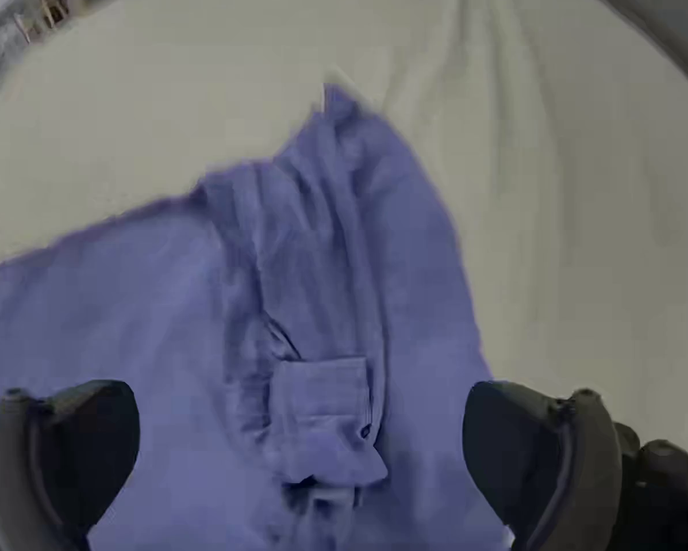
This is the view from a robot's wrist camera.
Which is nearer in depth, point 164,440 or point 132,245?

point 164,440

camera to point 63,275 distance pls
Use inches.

10.5

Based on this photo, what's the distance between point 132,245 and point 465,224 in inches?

11.9

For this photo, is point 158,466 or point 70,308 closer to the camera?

point 158,466

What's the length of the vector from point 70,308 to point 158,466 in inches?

7.3

